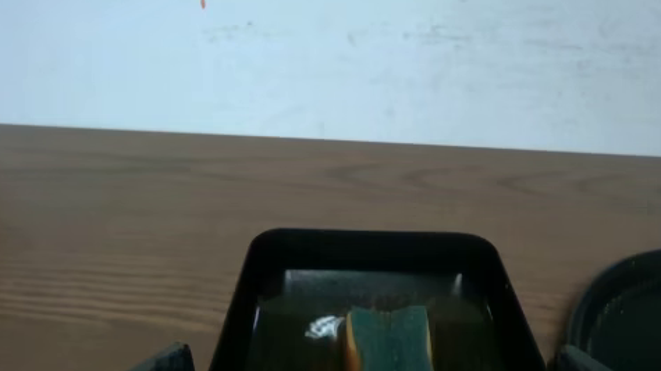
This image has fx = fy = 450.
[request] What's the distance to the surface at (650, 324) from the camera position in inches? Leave out the unit.
[reply] 12.3
[request] What's the distance between the surface at (64, 150) and the surface at (48, 336) in inches? Leave out the unit.
[reply] 13.1
[request] Estimate the camera's range to the surface at (89, 266). Use inches. Leave out the unit.
[reply] 15.2
[request] Judging from the image, how far is the surface at (241, 207) from the surface at (290, 264) in inches? Leave out the unit.
[reply] 4.7
[request] Let me know whether the surface at (48, 336) is farther from the camera than 7 inches.
[reply] yes
[request] 20 inches: is the surface at (290, 264) farther than that from the camera?
[reply] no
[request] the depth at the surface at (66, 120) in inches? Leave out the unit.
[reply] 25.6
